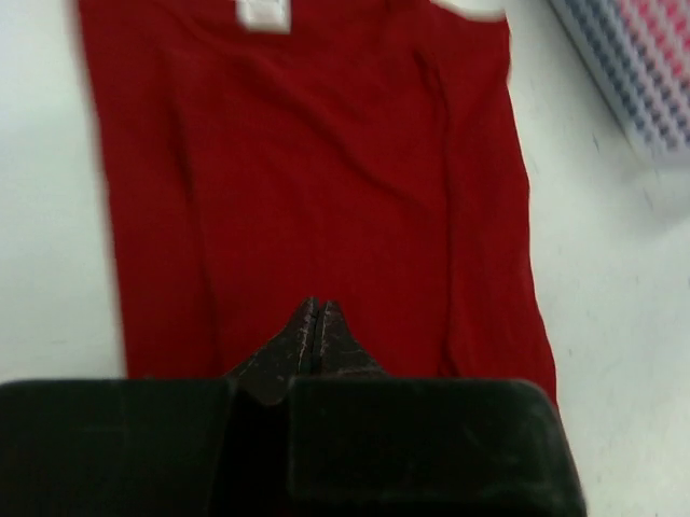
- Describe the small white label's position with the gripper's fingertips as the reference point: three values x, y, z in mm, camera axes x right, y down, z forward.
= [-38, -160, 95]
